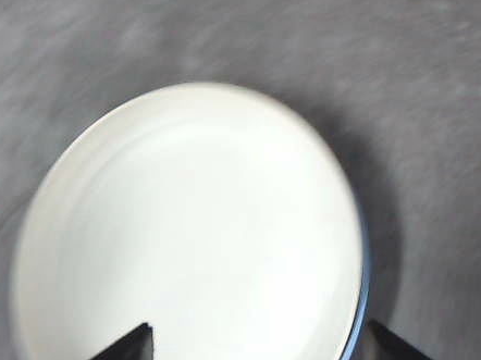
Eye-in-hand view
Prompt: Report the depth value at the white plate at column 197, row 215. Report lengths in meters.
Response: I'd say 0.287 m.

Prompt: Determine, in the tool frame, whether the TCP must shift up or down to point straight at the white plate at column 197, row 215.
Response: You'd move down.

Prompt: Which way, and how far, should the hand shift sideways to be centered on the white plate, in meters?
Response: Roughly 0.035 m to the left.

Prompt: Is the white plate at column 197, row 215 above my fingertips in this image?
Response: Yes.

